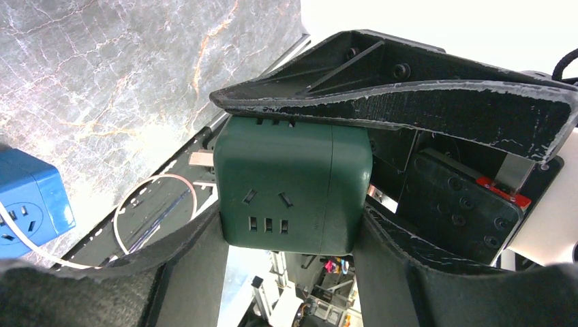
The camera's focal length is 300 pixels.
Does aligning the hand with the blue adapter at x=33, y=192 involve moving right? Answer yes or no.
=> no
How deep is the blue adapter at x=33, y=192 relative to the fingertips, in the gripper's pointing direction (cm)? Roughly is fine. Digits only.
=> 4
